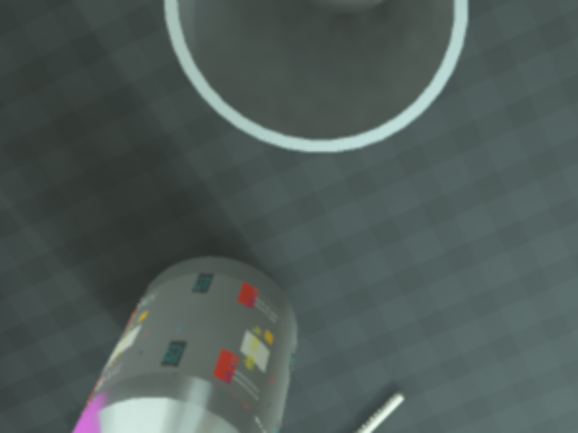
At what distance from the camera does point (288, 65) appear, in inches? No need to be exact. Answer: 12 in
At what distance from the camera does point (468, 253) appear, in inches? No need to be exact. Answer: 16 in
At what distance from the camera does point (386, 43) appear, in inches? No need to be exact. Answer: 13 in
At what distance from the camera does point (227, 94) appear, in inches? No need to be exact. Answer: 11 in
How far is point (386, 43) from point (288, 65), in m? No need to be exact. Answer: 0.03 m
